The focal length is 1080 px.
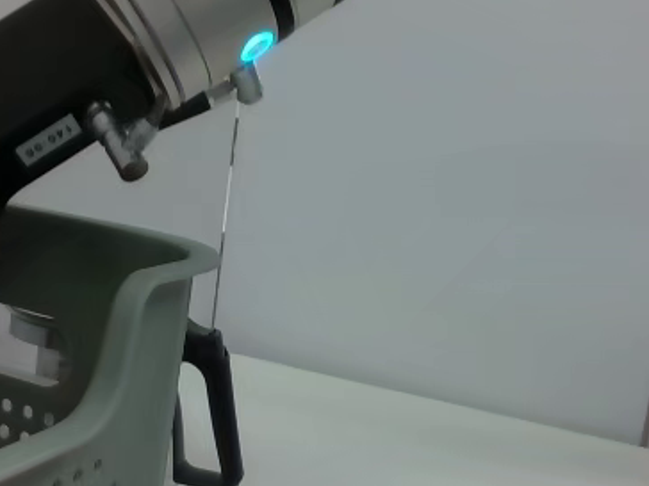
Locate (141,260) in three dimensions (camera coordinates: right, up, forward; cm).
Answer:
(-6.2, -0.6, 36.7)

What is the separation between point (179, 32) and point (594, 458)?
0.586 meters

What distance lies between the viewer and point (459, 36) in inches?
35.33

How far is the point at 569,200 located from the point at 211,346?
402 millimetres

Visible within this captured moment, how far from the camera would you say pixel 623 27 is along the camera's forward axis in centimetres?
85.9

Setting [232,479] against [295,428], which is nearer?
[232,479]

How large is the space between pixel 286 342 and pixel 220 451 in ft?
1.227

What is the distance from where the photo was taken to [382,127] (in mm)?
923

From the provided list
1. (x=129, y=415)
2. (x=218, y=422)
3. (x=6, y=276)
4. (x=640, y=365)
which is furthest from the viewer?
(x=640, y=365)

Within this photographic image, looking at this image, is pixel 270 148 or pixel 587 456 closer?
pixel 587 456

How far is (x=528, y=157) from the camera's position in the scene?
889 mm

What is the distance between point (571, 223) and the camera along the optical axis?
883 mm

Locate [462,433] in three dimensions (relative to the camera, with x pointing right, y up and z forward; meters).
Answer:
(0.106, -0.146, 0.831)

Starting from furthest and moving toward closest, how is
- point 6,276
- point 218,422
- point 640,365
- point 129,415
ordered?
point 640,365 → point 218,422 → point 6,276 → point 129,415

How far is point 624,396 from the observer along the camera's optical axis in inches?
34.69

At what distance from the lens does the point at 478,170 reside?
2.958 feet

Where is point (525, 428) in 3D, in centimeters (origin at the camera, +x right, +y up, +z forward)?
(15.9, -14.8, 86.7)

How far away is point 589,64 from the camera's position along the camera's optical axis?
0.869 meters

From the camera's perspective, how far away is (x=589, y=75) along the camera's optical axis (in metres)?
0.870

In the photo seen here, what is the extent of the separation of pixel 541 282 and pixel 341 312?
6.79 inches

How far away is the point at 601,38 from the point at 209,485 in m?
0.481

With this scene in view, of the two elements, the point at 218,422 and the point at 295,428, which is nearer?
the point at 218,422

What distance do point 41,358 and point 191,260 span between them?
28.2cm
